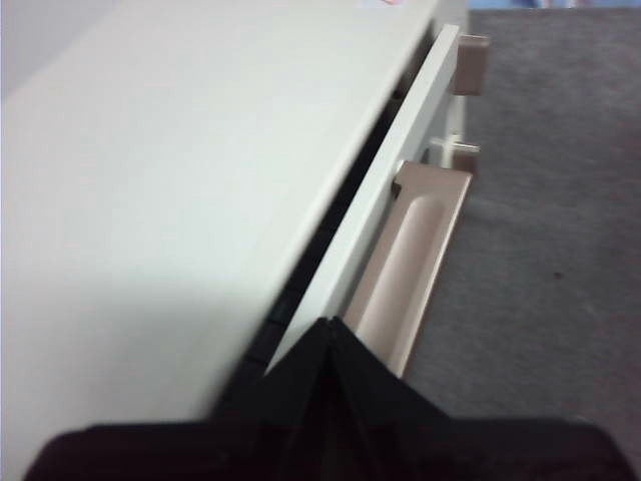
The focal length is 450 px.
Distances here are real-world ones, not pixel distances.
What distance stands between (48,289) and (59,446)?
0.123 m

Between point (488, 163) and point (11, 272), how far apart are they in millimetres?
367

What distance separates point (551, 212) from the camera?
1.198ft

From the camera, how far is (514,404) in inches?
11.33

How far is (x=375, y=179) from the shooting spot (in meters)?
0.157

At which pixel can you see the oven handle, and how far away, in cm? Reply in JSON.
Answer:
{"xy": [411, 272], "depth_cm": 14.2}

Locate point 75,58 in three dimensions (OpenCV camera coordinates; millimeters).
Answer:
(-127, -92, 231)

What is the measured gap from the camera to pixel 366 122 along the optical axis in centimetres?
17.4

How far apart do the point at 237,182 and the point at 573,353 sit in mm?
249

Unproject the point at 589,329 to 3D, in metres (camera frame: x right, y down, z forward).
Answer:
(0.173, 0.058, 0.303)

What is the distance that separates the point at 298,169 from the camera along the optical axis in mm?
168

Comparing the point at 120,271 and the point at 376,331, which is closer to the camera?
the point at 376,331

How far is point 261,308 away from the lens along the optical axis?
14.2 cm

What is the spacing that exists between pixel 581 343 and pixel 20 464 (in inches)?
12.00

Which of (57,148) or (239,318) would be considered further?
(57,148)

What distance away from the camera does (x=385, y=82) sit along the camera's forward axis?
184 millimetres

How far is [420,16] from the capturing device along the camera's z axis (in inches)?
7.89

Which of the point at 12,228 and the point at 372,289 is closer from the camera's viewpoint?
the point at 372,289
